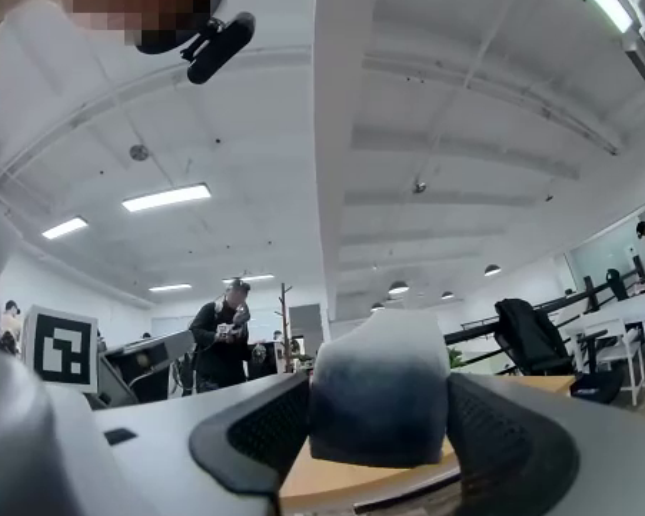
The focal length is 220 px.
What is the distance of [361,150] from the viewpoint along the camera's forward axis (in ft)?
9.324

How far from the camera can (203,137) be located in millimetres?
2651

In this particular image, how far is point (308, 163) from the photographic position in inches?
127.56

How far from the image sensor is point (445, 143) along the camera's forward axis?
275.8cm

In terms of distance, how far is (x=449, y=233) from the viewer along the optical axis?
17.411 ft

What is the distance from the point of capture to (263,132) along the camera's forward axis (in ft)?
8.831

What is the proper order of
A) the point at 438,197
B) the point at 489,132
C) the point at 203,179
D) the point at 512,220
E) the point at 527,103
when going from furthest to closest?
1. the point at 512,220
2. the point at 438,197
3. the point at 203,179
4. the point at 489,132
5. the point at 527,103

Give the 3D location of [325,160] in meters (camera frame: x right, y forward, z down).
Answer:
(0.002, 1.305, -0.602)

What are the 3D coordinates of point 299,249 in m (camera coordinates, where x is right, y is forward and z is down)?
(-0.600, 5.758, -0.225)

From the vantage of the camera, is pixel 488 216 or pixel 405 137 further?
pixel 488 216

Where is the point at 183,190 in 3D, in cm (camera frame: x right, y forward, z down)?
(-156.7, 229.9, -74.4)

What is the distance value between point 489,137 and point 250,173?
12.426 feet

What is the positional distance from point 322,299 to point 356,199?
3510 millimetres

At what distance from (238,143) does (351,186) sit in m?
1.904

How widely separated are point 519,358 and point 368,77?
9.748 ft

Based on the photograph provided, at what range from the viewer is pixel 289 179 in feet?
11.560

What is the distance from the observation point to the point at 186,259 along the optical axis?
5.660 metres

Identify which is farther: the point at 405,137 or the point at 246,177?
the point at 246,177

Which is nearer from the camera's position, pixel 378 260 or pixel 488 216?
pixel 488 216

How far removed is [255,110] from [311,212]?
2254mm

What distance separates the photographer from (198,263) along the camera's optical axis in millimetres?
5954

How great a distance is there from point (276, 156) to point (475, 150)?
3113 millimetres

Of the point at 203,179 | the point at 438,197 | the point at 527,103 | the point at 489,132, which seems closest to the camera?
the point at 527,103
